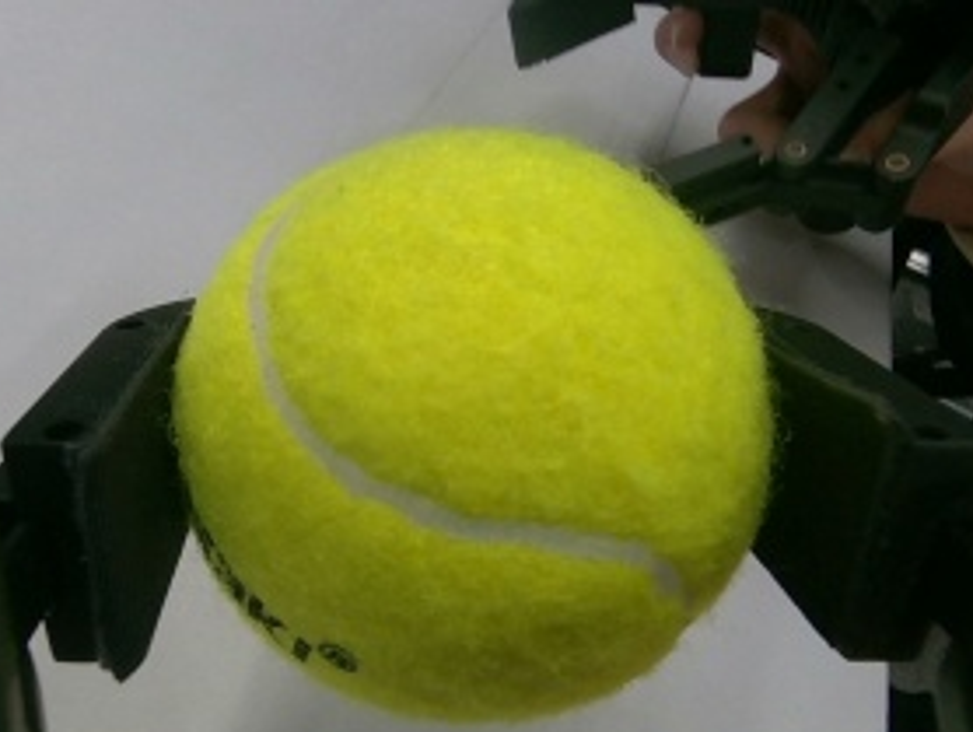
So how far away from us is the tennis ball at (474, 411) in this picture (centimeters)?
7.2
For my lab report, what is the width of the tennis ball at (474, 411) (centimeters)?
6.5
